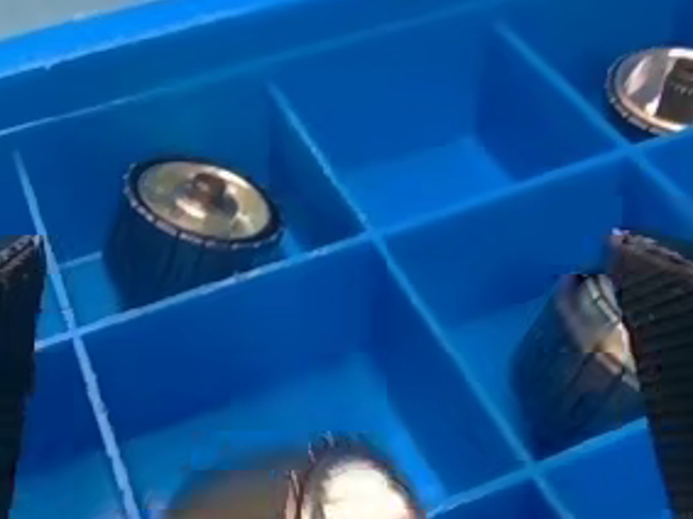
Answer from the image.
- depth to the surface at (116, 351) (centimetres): 15.7
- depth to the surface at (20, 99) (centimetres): 16.5
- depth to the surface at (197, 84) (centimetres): 18.2
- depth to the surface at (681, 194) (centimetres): 18.7
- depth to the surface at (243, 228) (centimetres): 18.2
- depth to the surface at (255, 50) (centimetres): 18.5
